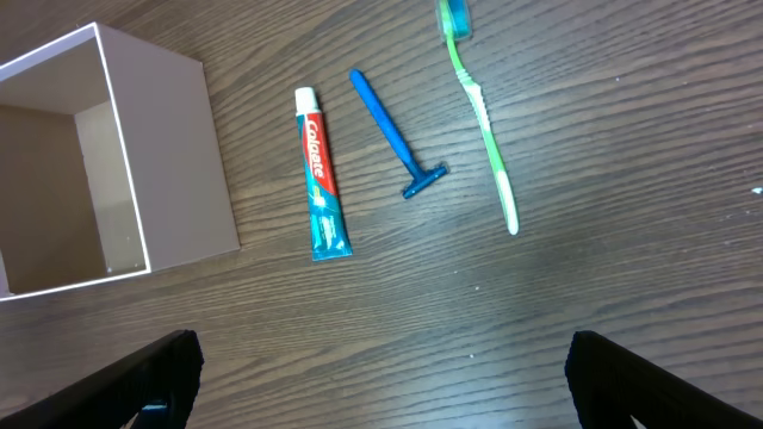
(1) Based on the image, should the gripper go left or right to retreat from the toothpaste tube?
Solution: right
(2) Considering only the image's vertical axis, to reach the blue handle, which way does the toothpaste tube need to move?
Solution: up
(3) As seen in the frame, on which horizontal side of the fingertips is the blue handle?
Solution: left
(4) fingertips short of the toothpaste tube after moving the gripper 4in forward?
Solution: yes
